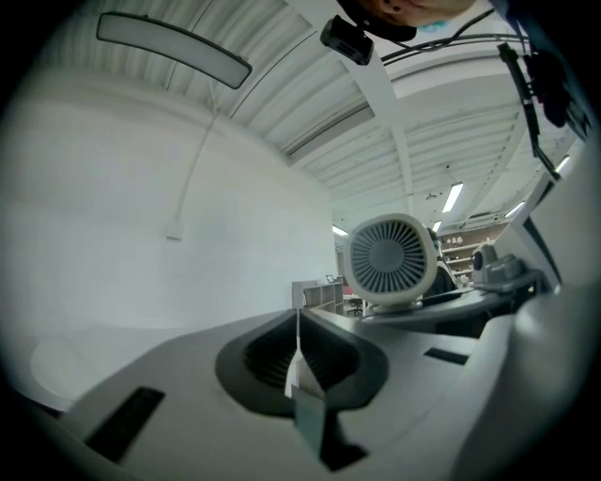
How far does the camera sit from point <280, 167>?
The depth is 1.5 m.
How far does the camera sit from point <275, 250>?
The depth is 1.2 m.
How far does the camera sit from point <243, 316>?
The depth is 0.9 m.
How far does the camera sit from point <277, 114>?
The depth is 1.1 m.
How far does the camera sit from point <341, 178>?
The depth is 2.1 m.
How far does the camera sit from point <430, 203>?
The depth is 2.5 m.
